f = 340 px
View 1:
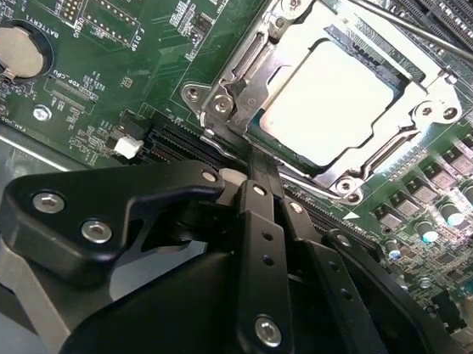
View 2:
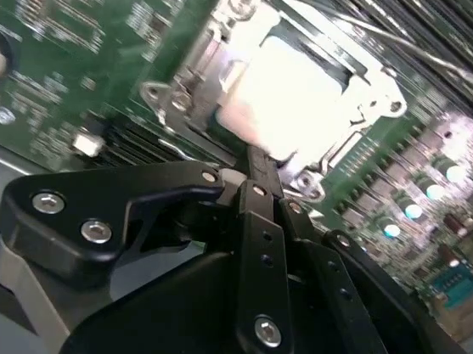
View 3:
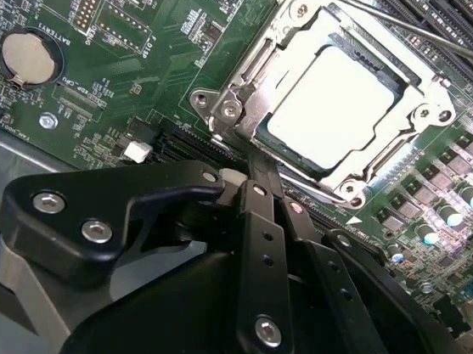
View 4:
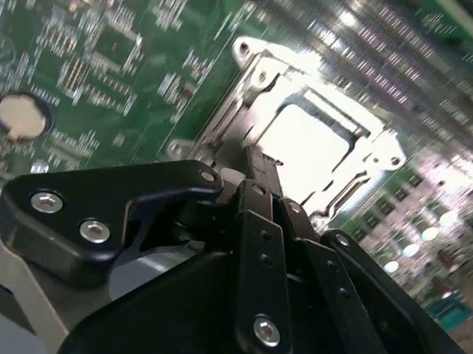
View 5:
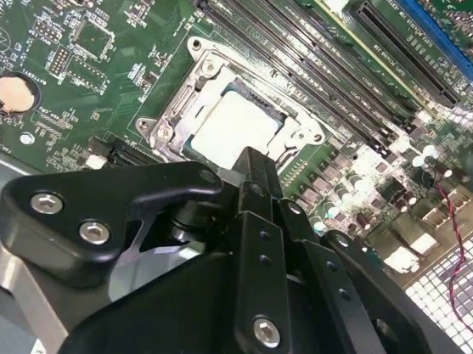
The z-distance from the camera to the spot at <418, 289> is 23.5 centimetres.
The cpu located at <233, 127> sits 20.3 centimetres from the camera.
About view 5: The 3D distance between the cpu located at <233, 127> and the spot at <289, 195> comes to 6.9 centimetres.
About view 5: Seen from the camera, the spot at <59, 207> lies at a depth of 7.0 centimetres.
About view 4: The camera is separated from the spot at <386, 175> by 17.7 centimetres.
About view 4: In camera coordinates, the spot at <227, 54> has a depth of 14.7 centimetres.
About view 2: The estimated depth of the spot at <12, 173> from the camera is 16.1 centimetres.
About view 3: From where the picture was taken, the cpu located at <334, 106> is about 14.3 centimetres away.
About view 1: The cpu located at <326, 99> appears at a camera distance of 13.6 centimetres.
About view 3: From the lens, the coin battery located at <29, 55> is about 13.3 centimetres away.
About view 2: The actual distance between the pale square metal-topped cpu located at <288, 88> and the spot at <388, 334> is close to 9.7 centimetres.
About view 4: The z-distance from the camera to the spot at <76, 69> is 14.7 centimetres.
